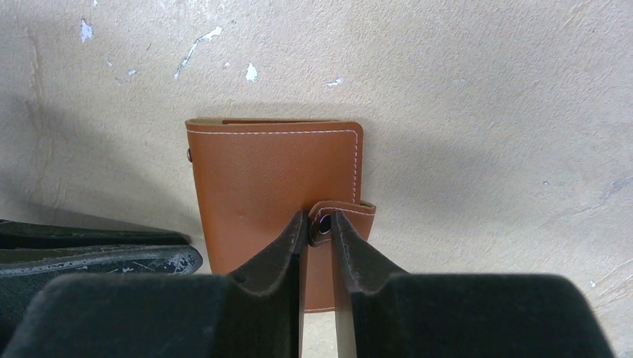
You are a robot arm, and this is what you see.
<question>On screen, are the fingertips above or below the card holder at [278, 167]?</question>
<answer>below</answer>
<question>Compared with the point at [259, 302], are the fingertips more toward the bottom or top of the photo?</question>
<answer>top</answer>
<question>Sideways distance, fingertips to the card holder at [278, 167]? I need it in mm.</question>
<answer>left: 19 mm</answer>
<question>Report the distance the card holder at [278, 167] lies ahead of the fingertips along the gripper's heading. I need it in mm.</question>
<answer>roughly 19 mm</answer>
